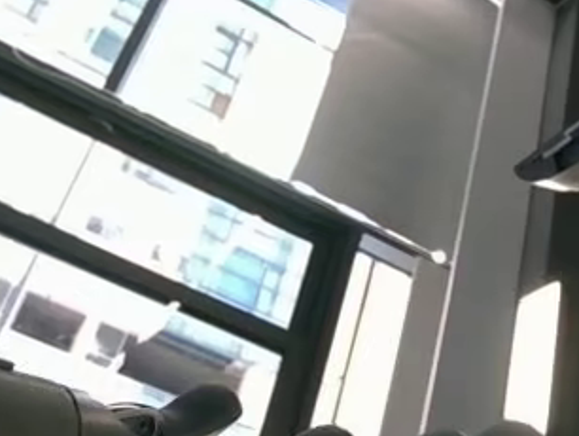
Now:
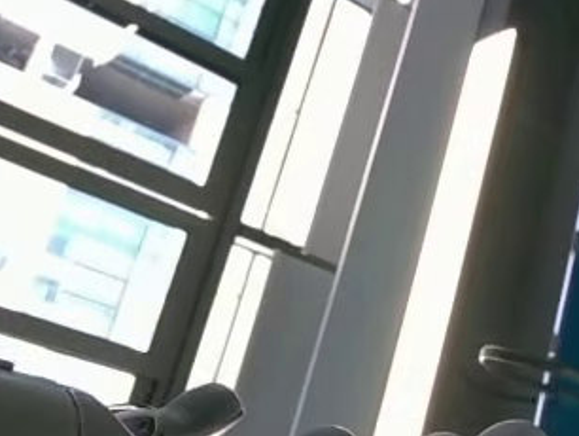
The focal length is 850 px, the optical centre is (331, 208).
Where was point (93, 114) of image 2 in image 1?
[137, 391]
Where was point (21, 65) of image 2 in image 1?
[67, 347]
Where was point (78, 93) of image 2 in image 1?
[122, 371]
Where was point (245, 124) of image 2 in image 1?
[291, 395]
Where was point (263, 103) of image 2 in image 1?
[309, 372]
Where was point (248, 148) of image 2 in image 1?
[296, 420]
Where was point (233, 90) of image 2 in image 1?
[277, 360]
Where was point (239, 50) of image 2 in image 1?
[280, 320]
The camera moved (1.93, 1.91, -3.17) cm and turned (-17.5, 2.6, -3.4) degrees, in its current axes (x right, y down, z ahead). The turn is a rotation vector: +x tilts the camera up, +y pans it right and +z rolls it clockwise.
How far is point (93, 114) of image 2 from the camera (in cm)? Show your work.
In image 1: (137, 391)
Lens distortion: small
Without the rotation = (137, 391) rotated by (17.5, -2.6, 3.4) degrees = (96, 116)
Parallax in x = 96 - 93 = 3 px, too small to triangulate
Depth by eye ≈ 264.3 cm
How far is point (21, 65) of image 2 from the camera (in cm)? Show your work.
In image 1: (67, 347)
Lens distortion: small
Without the rotation = (67, 347) rotated by (17.5, -2.6, 3.4) degrees = (24, 68)
Parallax in x = 24 - 21 = 3 px, too small to triangulate
Depth by eye ≈ 254.1 cm
